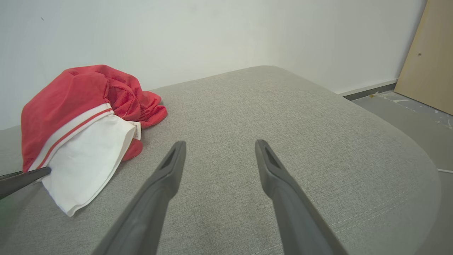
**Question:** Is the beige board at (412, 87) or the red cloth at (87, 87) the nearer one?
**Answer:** The red cloth.

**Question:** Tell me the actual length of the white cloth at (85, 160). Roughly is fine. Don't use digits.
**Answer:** Fourteen centimetres.

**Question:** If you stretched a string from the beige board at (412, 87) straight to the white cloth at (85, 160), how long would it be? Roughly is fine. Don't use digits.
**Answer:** One hundred thirty-one centimetres.

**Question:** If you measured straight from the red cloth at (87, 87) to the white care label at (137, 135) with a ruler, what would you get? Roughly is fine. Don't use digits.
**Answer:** Nine centimetres.

